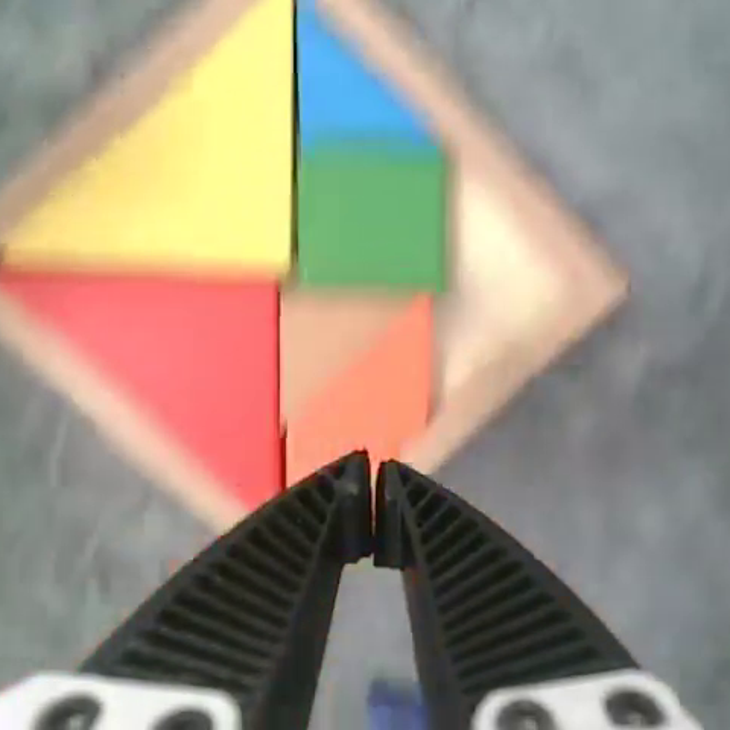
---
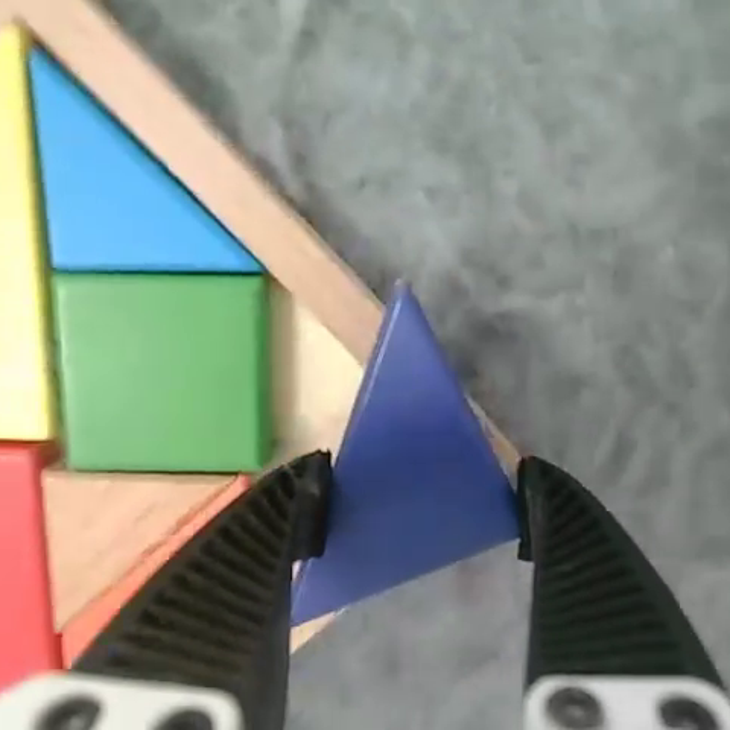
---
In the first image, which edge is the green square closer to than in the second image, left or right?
right
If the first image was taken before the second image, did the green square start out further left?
no
